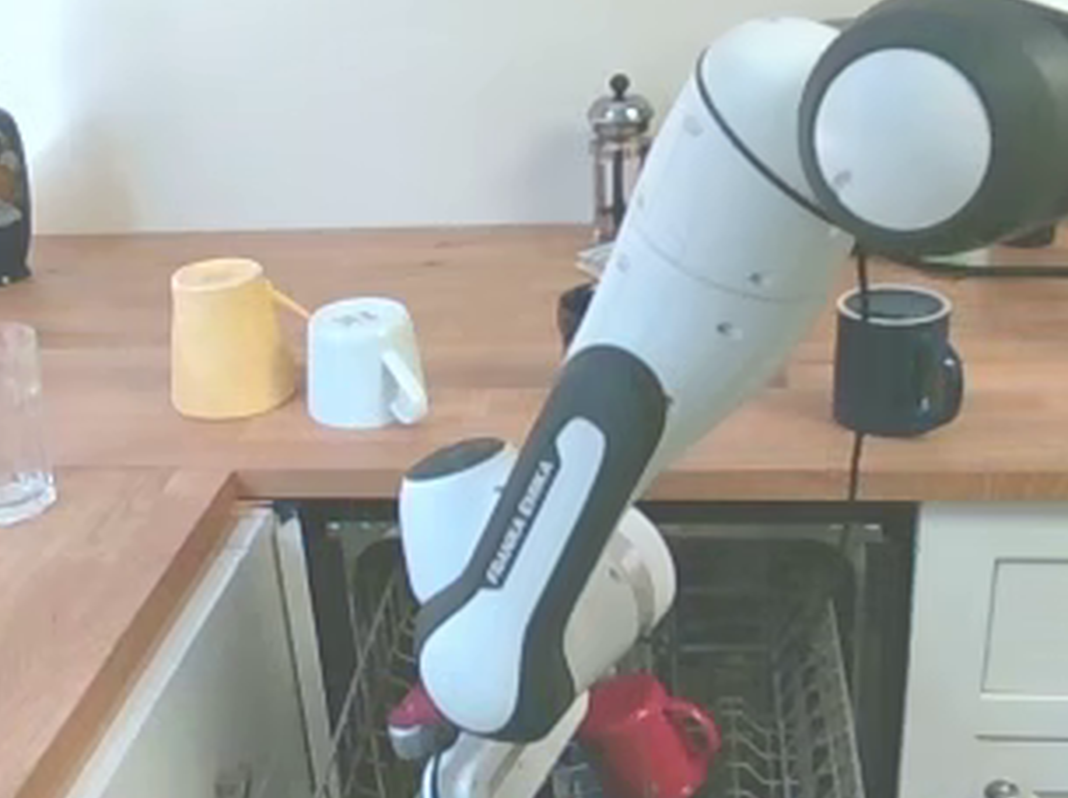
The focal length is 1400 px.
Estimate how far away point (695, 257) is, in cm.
67.4
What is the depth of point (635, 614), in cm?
81.5
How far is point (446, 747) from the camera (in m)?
0.868
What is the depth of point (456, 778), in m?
0.866
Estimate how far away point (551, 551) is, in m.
0.722
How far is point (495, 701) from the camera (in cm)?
75.6
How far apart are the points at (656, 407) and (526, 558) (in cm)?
11.2
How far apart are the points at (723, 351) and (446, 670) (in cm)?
23.7
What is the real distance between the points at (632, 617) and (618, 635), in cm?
1.7
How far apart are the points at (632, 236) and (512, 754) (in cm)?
39.5
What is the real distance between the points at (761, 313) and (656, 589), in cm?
22.3
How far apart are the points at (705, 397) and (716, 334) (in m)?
0.033
